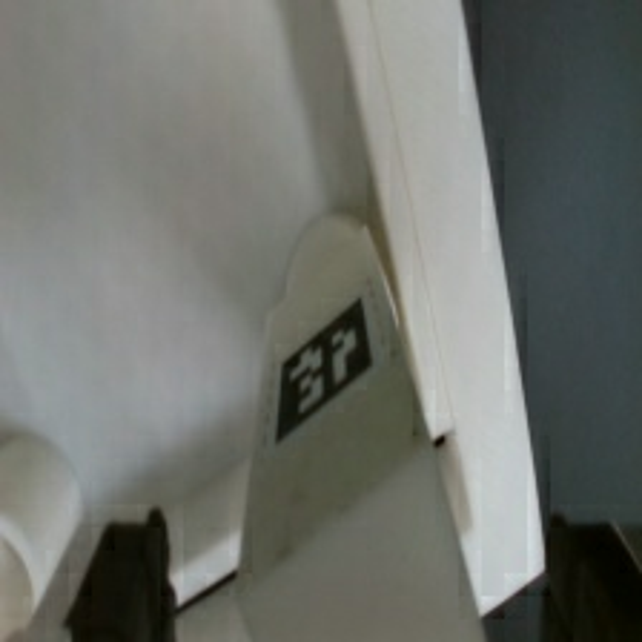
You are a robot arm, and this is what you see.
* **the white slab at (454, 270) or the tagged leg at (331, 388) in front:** the tagged leg
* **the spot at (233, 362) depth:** 159 millimeters
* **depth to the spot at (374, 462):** 64 millimeters
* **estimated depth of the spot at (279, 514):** 69 millimeters
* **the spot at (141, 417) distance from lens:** 161 millimeters
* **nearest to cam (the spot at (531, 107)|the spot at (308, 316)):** the spot at (308, 316)
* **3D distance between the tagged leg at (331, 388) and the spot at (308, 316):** 30 millimeters
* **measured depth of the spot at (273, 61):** 141 millimeters
